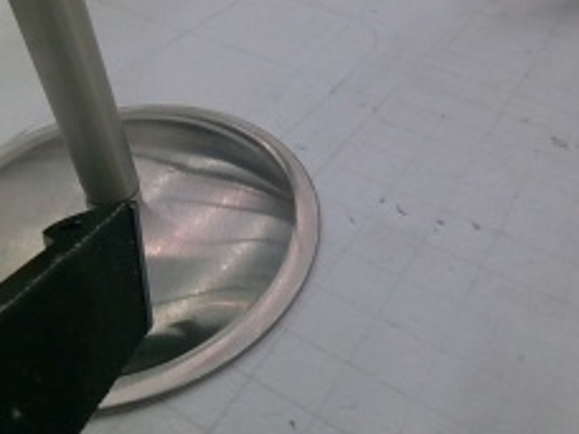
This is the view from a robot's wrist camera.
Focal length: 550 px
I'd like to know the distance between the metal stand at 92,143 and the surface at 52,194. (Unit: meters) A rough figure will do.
Around 0.06 m.

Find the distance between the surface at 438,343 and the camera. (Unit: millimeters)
The camera is 178 mm from the surface at 438,343.

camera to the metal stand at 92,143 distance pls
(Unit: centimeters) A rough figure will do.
The depth is 19 cm.

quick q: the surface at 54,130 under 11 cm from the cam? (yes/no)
no

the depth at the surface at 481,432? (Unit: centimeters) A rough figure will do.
Estimated at 16 cm.

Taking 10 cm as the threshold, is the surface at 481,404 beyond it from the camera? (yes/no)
yes

